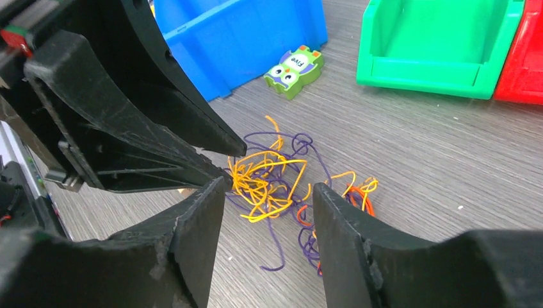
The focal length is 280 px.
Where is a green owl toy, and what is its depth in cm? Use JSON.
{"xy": [296, 72], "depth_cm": 34.5}
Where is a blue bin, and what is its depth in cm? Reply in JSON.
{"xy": [230, 36], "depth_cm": 32.6}
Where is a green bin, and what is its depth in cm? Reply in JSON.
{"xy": [436, 42], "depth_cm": 31.8}
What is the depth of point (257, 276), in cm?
25.5
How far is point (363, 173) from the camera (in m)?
0.272
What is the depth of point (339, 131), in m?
0.304
